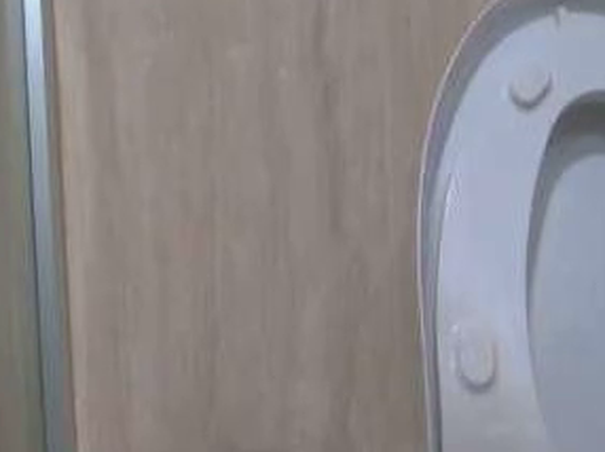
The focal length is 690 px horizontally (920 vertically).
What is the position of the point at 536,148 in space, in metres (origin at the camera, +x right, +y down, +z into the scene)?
(0.212, -0.052, 0.639)

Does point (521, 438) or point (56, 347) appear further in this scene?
point (56, 347)

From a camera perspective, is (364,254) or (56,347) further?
(364,254)

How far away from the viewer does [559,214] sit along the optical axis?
2.176 ft

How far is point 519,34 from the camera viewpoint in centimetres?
69.9

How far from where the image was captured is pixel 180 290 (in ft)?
2.86

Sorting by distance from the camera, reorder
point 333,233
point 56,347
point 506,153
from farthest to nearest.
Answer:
1. point 333,233
2. point 56,347
3. point 506,153

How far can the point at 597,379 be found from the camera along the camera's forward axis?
638 mm

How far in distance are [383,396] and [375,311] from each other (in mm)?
83

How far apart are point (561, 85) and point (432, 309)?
0.695 ft

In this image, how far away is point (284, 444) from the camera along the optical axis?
86.2 cm

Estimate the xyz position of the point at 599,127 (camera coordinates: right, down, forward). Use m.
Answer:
(0.285, -0.070, 0.675)

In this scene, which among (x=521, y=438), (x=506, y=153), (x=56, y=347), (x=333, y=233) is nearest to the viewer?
(x=521, y=438)

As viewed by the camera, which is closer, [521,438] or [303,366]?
[521,438]

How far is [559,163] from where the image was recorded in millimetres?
667

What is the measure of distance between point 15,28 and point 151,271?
27.2 cm

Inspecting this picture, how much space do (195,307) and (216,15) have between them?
0.29 metres

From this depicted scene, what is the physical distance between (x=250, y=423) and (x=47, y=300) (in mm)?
273

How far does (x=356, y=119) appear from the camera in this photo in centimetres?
91.1

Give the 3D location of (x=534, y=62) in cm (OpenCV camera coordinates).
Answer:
(21.8, -11.7, 66.8)

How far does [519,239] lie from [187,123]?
456 mm

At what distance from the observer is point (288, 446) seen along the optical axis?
0.86 m

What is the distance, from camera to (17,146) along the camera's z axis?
0.80 m
